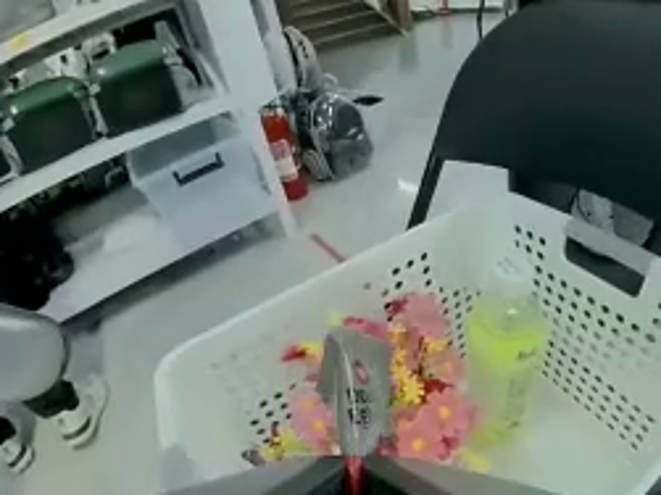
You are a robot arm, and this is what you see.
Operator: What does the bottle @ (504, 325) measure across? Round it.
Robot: 6 centimeters
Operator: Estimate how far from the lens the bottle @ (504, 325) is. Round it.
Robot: 28 centimeters
